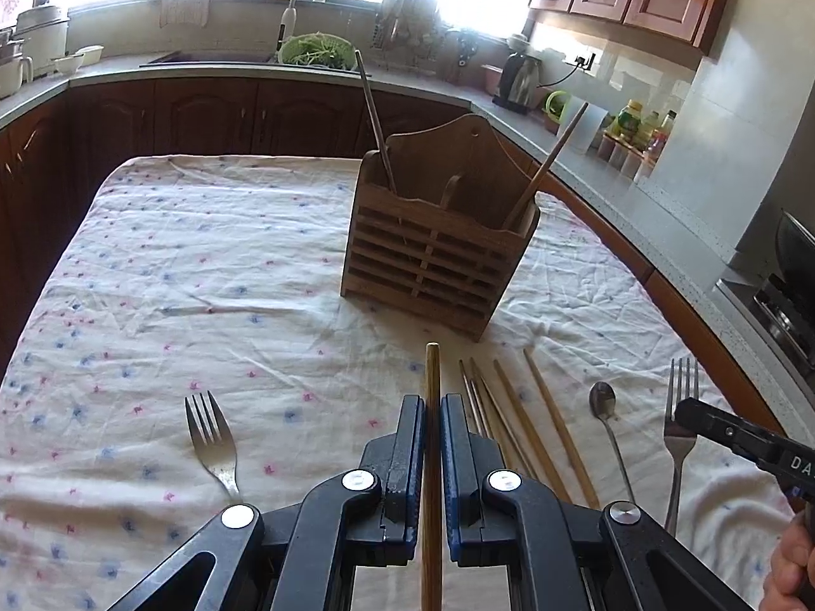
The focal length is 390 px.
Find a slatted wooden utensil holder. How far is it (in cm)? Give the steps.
Position in the image: (423, 258)
Edge pixels: (356, 187), (527, 245)
Apparent span = sqrt((527 - 356)^2 + (245 - 187)^2) = 181 px
True span: about 14.4 cm
Distance = focal length * true span / apparent span = 390 * 14.4 / 181 = 31.0 cm
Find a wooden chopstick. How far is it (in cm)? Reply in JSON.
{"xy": [547, 395], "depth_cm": 34.1}
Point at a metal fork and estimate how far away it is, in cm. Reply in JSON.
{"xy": [212, 438], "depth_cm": 22.0}
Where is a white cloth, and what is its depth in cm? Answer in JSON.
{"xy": [198, 275], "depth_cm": 32.9}
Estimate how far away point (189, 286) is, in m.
0.314
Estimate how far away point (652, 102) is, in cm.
108.8
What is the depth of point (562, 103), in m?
1.029
